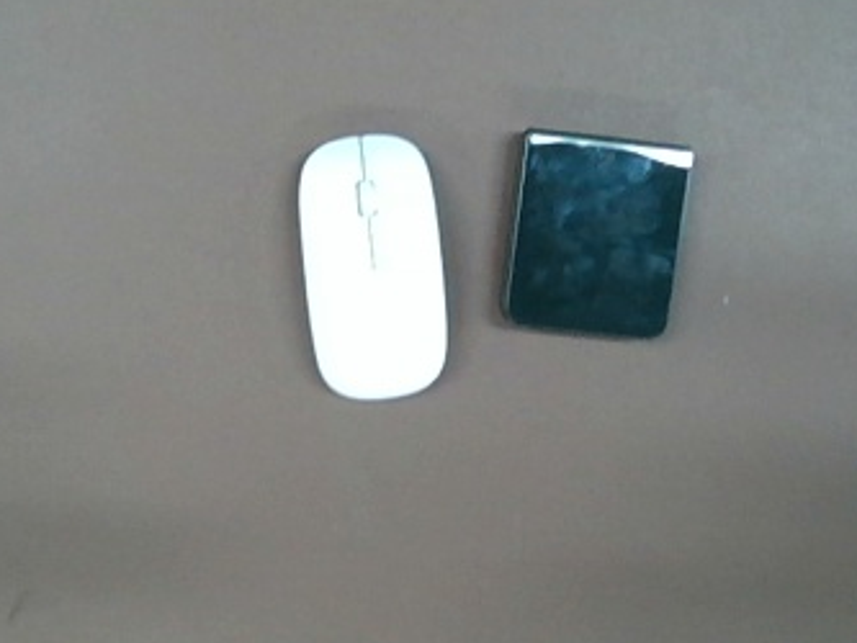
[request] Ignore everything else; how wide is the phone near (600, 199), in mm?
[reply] 72 mm.
